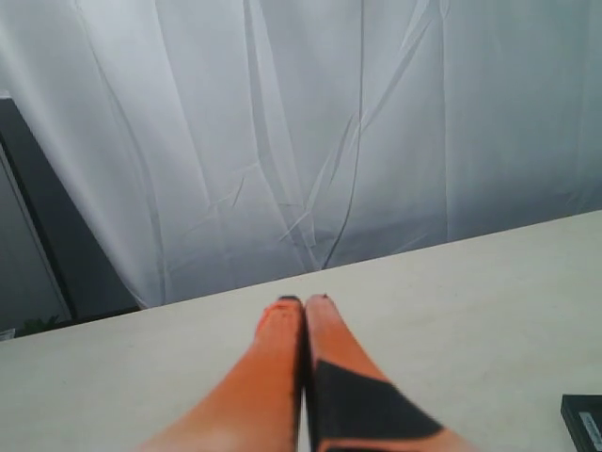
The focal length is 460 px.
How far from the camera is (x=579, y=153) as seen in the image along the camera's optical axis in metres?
0.838

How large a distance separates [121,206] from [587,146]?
31.67 inches

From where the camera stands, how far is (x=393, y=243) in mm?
847

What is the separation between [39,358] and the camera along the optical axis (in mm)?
625

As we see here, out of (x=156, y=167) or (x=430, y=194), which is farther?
(x=430, y=194)

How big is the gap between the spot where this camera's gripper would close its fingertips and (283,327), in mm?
25

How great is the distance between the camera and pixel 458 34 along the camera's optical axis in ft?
2.369

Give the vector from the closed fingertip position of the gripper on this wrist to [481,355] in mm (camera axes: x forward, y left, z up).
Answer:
(408, -203, -138)

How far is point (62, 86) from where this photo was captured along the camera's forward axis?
648 millimetres

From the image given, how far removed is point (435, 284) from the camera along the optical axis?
26.12 inches

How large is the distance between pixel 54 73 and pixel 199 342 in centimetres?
41.5

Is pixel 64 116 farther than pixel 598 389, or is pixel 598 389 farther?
pixel 64 116

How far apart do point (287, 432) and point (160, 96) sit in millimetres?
677

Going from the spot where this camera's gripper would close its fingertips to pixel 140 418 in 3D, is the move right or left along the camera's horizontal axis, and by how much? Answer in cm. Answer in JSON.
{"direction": "left", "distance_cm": 17.4}

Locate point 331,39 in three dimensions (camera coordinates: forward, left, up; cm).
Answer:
(69.2, -4.8, 24.7)

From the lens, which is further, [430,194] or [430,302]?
[430,194]

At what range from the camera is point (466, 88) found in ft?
2.476

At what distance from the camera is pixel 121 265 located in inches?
29.20

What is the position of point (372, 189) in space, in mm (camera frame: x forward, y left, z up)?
(796, -125, 26)

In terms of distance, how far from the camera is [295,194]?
777 millimetres

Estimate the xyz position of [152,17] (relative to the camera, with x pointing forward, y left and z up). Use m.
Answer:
(0.638, 0.200, 0.256)

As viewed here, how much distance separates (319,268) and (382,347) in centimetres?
29.7

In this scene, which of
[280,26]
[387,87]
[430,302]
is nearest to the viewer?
[430,302]

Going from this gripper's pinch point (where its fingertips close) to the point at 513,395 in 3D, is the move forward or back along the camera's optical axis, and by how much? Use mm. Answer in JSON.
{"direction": "forward", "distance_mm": 353}

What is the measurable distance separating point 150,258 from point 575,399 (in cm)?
59.9

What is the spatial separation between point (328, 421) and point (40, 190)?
1038mm

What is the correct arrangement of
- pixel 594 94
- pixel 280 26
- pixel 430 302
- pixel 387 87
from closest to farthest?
pixel 430 302, pixel 280 26, pixel 387 87, pixel 594 94
